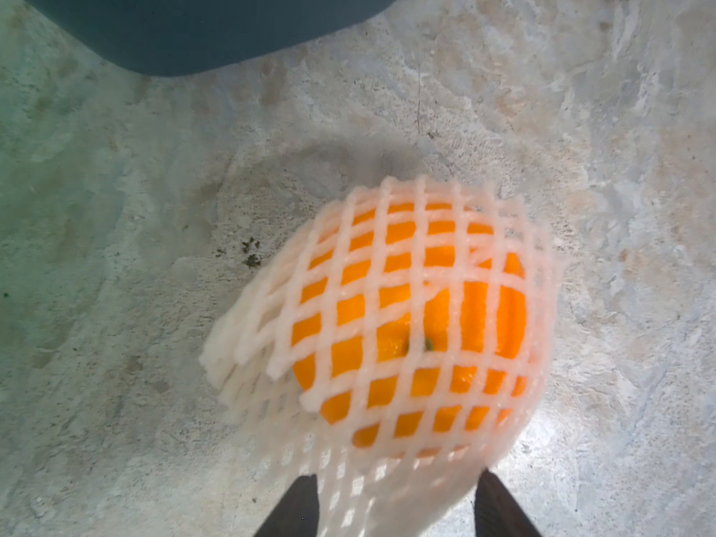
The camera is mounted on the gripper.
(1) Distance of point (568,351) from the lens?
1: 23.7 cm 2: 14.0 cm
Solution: 2
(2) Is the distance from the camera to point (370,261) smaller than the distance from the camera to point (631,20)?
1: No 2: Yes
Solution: 2
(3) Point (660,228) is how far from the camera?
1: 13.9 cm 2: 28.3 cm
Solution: 1
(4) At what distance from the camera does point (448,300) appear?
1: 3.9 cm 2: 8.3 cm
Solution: 2
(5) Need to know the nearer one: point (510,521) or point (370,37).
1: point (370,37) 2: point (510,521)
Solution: 2
